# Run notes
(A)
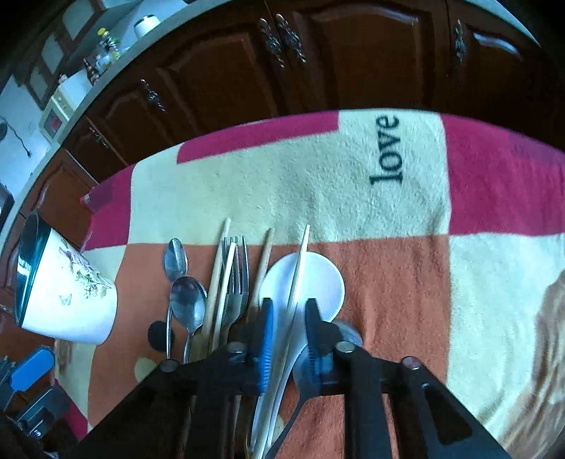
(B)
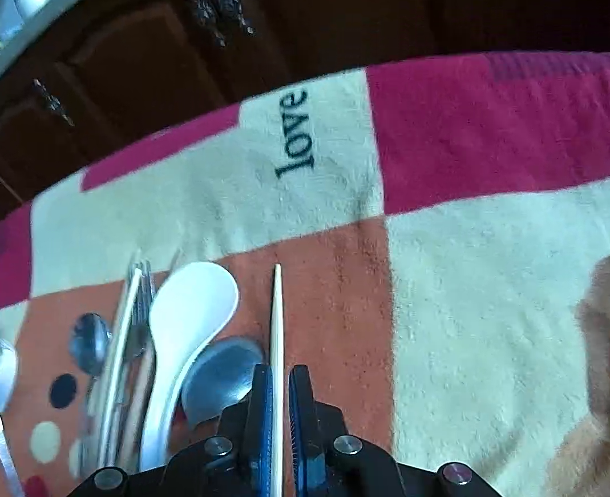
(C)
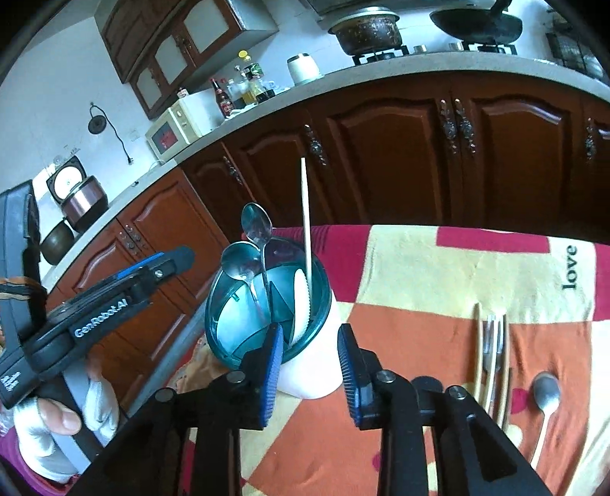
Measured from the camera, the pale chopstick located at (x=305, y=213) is 7.3 inches away.
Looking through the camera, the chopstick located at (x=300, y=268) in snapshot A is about 5.4 inches away.
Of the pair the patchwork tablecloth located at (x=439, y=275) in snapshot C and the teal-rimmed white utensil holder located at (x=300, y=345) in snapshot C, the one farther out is the patchwork tablecloth.
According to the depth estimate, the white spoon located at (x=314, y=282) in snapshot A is 5.3 inches from the camera.
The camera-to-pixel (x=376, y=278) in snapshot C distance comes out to 11.8 inches.
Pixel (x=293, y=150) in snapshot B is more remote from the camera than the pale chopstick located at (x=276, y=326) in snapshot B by 1.4 inches.
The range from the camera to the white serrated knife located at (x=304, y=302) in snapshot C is 6.0 inches.
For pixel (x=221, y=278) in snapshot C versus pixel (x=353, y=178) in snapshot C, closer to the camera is pixel (x=221, y=278) in snapshot C.
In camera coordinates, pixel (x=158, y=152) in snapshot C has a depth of 52.1 inches.
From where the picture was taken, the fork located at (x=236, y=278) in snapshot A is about 6.1 inches away.
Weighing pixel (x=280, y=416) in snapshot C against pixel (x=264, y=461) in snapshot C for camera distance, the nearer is pixel (x=264, y=461) in snapshot C.
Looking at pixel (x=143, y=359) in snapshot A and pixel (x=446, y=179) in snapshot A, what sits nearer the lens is pixel (x=446, y=179) in snapshot A.
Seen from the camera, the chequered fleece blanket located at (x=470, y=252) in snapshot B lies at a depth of 6.3 inches.
